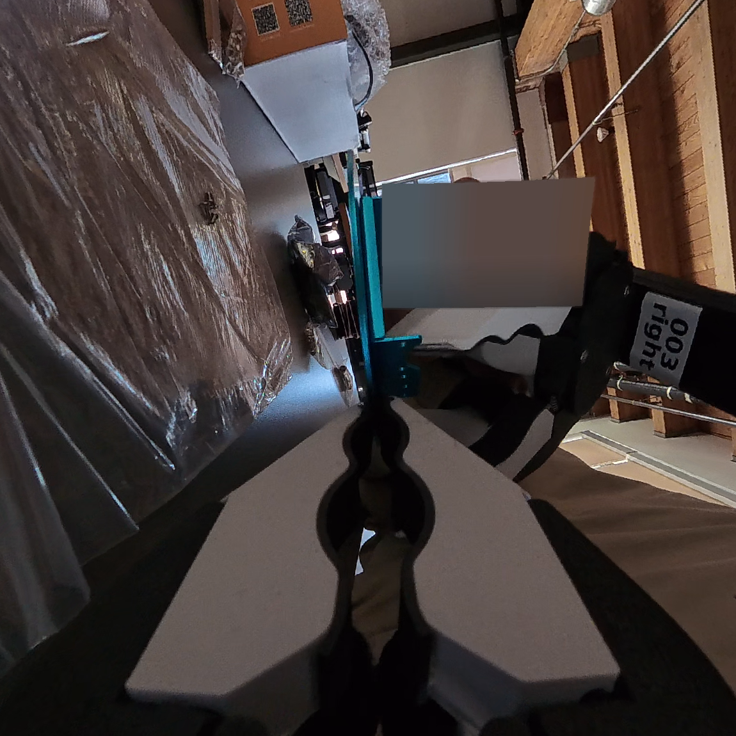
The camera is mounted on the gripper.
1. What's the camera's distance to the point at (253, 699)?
In this image, the depth of the point at (253, 699) is roughly 5.8 cm.
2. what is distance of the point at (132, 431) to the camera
By my estimate, the point at (132, 431) is 13.4 cm from the camera.
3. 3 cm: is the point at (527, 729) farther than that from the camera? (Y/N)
Y
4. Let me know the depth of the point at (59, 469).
By my estimate, the point at (59, 469) is 10.4 cm from the camera.
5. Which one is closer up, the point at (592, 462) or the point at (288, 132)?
In the comparison between the point at (592, 462) and the point at (288, 132), the closer to the camera is the point at (288, 132).
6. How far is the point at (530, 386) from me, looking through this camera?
The point at (530, 386) has a depth from the camera of 24.9 cm.
